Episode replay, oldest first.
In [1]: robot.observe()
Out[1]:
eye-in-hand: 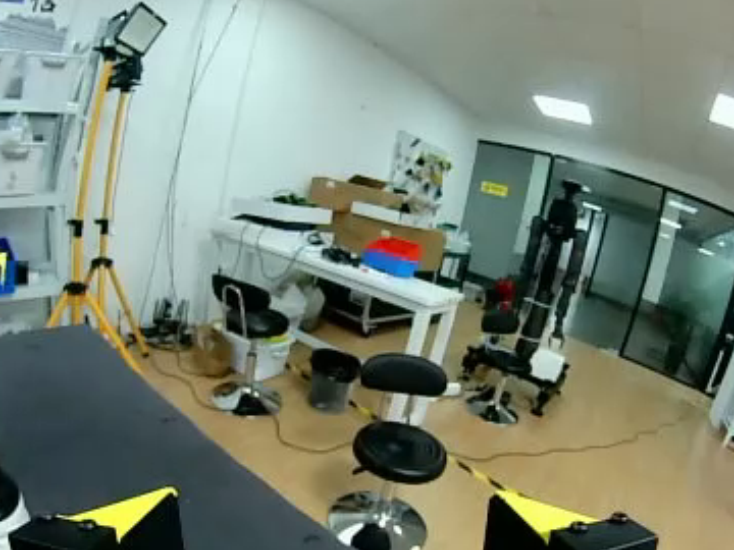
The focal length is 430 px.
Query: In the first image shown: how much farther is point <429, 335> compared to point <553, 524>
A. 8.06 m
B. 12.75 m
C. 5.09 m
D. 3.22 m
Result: D. 3.22 m
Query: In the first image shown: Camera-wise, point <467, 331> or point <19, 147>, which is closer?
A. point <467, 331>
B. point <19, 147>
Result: B. point <19, 147>
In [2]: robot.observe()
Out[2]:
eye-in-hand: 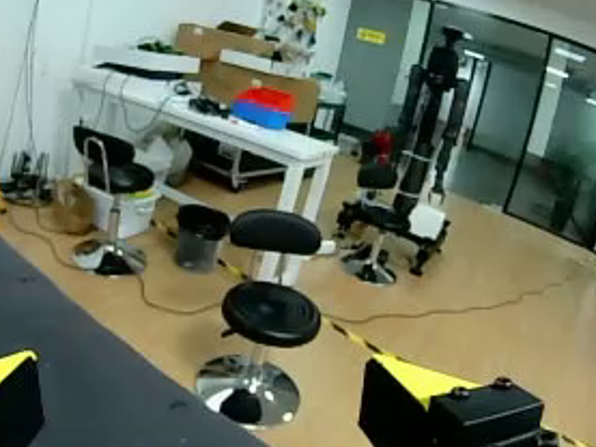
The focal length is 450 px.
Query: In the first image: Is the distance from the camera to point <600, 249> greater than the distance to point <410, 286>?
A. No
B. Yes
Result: B. Yes
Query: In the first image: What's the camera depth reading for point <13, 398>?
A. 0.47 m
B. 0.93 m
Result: A. 0.47 m
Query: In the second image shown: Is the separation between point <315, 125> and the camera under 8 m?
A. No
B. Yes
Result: B. Yes
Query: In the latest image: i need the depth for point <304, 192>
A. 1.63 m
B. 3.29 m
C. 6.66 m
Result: B. 3.29 m
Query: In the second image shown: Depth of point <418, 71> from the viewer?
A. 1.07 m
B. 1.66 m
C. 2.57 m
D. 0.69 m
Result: C. 2.57 m
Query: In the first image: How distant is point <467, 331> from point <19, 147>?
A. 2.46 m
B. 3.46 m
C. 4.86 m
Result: B. 3.46 m
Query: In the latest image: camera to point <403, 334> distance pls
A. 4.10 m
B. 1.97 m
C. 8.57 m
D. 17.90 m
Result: B. 1.97 m
